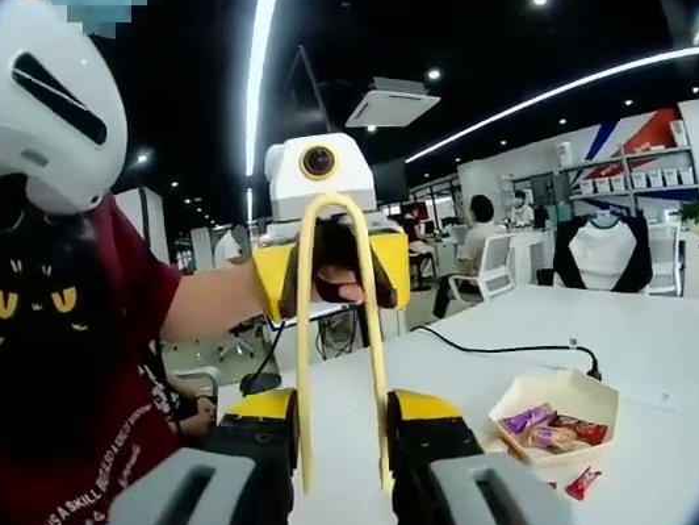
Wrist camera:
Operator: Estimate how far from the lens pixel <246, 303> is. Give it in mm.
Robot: About 319 mm.
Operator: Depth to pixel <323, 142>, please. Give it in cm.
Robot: About 18.5 cm.
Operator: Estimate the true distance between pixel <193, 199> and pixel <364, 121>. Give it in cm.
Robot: About 406.9 cm.
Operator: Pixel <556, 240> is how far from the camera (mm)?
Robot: About 938 mm.
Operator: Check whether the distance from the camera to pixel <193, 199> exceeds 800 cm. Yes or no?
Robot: No.
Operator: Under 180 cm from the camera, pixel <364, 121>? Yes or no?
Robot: No.
